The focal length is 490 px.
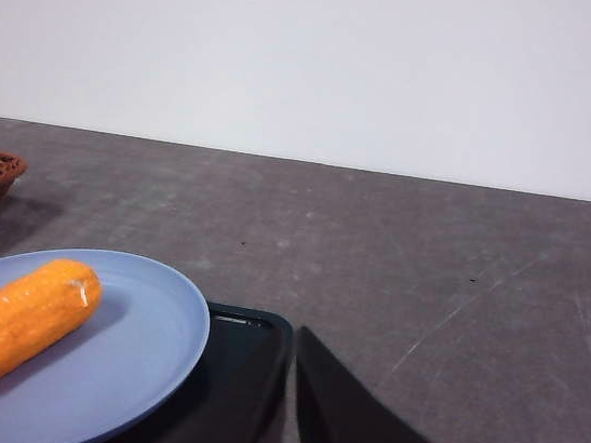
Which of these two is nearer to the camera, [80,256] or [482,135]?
[80,256]

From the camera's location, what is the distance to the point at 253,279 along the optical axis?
0.43 meters

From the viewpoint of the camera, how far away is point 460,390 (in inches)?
13.01

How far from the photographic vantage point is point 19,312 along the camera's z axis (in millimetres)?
283

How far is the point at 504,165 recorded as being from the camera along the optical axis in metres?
0.70

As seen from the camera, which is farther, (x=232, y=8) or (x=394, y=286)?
(x=232, y=8)

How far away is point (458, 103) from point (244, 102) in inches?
11.98

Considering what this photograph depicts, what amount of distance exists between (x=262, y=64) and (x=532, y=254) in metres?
0.43

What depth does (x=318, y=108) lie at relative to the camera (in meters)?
0.71

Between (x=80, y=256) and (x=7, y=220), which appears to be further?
(x=7, y=220)

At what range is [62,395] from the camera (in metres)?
0.28

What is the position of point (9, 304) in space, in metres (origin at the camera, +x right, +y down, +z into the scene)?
(-0.166, 0.048, 0.282)

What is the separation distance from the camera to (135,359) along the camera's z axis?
0.32 meters

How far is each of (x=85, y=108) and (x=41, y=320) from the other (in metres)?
0.56

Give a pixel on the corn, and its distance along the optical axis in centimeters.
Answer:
(9, 329), 27.5 centimeters

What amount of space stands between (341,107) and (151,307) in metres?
0.45

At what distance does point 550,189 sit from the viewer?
70.4cm

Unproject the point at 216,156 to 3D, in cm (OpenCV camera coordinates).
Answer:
(-11.9, -9.9, 73.6)

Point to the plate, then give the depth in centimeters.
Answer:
(138, 372), 30.4 centimeters
